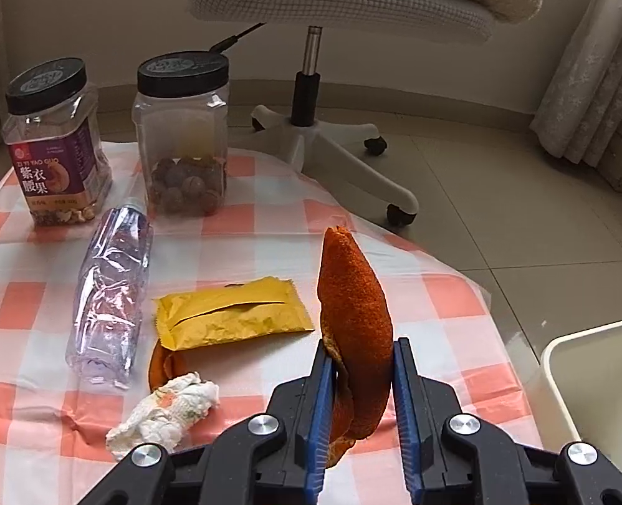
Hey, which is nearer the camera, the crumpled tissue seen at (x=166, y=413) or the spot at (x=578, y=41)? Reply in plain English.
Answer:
The crumpled tissue seen at (x=166, y=413), by the look of it.
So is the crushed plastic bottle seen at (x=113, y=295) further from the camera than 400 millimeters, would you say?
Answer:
nope
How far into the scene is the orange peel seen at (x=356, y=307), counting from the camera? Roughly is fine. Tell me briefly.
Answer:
Close to 110 millimeters.
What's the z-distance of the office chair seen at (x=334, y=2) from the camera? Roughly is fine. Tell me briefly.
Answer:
The depth is 381 millimeters.
